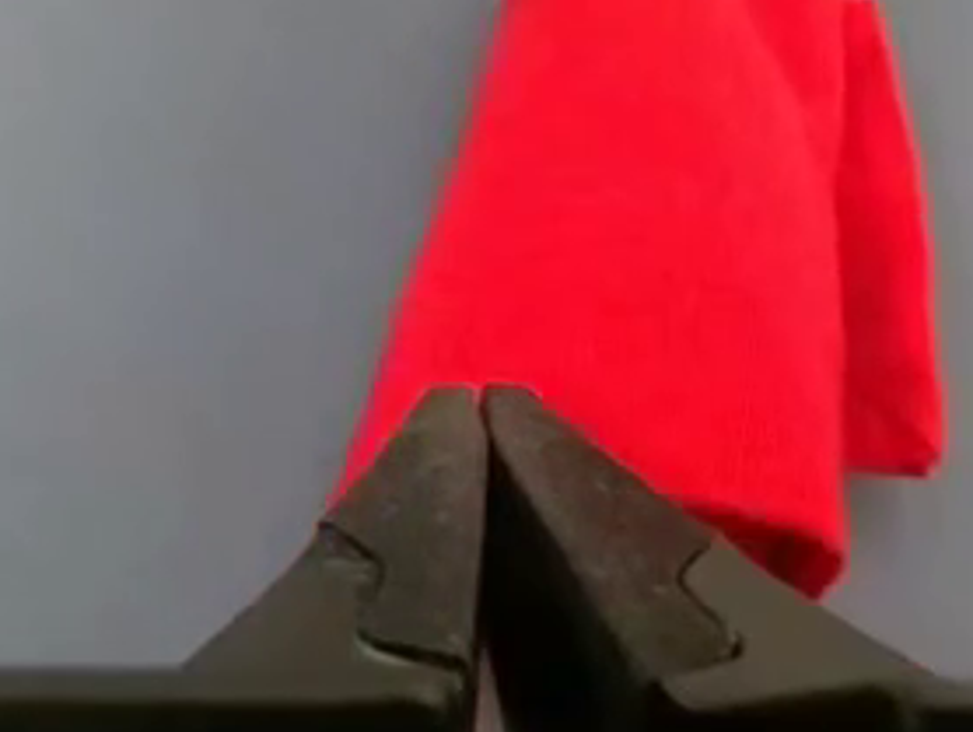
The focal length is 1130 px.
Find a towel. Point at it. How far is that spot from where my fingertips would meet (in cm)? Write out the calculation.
Where the fingertips would meet: at (486, 423), depth ≈ 10.9 cm
Towel: at (673, 267), depth ≈ 12.7 cm
Ahead = object depth - fingertip depth = 12.7 - 10.9 = 1.8 cm
Right of the fingertips ≈ 2.3 cm
Down from the fingertips ≈ -1.4 cm
Distance = √(ahead² + right² + down²) = √(1.8² + 2.3² + (-1.4)²) = 3.2 cm
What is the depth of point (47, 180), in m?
0.188
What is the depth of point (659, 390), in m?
0.118
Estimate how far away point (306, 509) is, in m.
0.146
